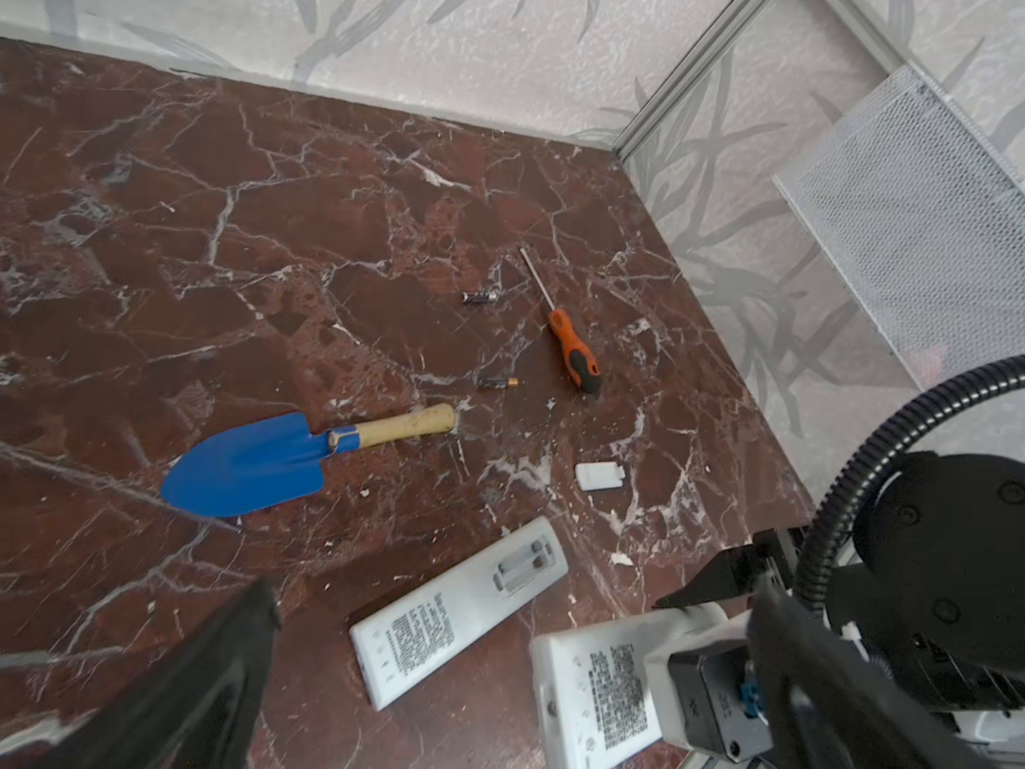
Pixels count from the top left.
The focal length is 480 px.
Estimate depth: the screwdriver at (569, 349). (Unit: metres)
~0.549 m

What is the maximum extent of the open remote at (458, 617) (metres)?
~0.175 m

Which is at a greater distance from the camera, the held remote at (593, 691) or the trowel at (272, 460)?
the trowel

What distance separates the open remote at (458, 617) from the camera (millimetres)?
~348 mm

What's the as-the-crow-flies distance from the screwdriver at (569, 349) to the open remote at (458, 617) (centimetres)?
~28.7 cm

